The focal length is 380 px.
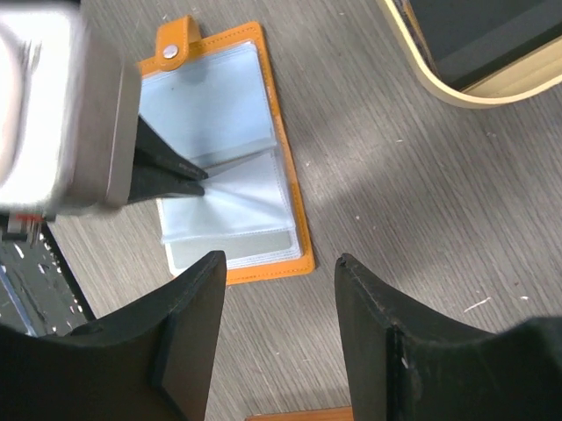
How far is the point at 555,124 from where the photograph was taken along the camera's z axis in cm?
19.4

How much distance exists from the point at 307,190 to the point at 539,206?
129mm

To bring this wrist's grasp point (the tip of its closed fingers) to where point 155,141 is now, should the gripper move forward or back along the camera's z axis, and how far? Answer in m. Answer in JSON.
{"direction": "forward", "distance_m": 0.044}

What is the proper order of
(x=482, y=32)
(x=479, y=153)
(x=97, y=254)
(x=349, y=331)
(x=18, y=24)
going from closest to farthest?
1. (x=18, y=24)
2. (x=349, y=331)
3. (x=482, y=32)
4. (x=479, y=153)
5. (x=97, y=254)

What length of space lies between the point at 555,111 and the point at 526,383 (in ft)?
0.681

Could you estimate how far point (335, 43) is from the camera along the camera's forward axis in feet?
0.724

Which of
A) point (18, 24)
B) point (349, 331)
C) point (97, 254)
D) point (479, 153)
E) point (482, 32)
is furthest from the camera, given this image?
point (97, 254)

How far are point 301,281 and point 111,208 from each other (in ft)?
0.574

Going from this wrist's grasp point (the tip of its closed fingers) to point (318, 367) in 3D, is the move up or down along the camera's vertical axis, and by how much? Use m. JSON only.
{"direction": "down", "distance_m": 0.087}

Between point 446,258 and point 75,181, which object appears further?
point 446,258

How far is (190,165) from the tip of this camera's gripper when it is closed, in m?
0.102

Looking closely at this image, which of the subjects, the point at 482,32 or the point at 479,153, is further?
the point at 479,153

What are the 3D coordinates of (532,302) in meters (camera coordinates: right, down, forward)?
(0.141, 0.052, 0.209)

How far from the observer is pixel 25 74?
70 mm

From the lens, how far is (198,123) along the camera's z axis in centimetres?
24.5

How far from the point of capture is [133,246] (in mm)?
286

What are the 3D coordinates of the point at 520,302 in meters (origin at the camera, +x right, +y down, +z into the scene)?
(0.136, 0.052, 0.211)

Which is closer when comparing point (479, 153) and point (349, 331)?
point (349, 331)

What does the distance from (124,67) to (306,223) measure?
0.543 feet

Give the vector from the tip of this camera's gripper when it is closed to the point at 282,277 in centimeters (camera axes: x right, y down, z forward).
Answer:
(0.2, 2.4, 9.8)

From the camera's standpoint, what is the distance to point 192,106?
0.800ft

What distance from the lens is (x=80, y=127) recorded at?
0.246 feet

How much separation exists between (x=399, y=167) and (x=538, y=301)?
0.107 meters

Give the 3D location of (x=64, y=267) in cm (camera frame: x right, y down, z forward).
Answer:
(-17.7, 4.7, 31.0)

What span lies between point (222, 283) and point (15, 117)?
0.086 metres

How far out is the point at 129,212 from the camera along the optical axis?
28.2cm

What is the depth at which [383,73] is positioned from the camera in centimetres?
21.5
